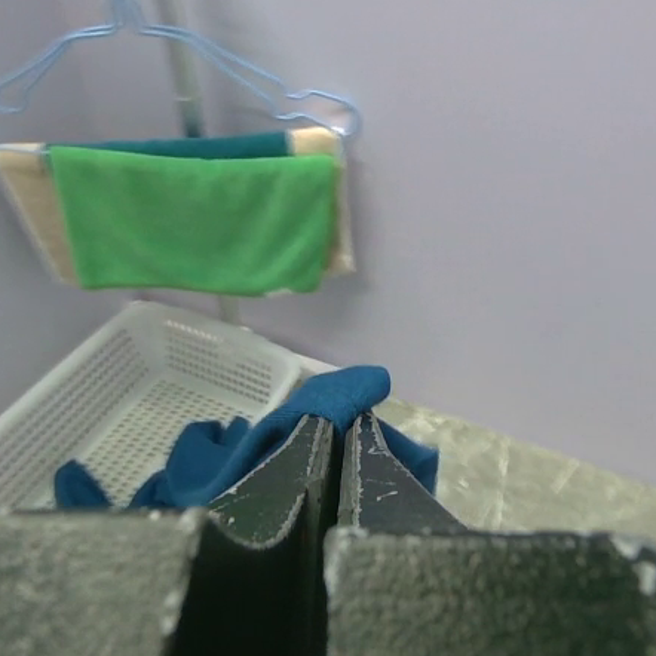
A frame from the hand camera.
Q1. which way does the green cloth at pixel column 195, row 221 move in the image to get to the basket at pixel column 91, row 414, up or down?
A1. down

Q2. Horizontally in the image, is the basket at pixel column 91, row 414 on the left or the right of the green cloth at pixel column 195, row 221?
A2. left

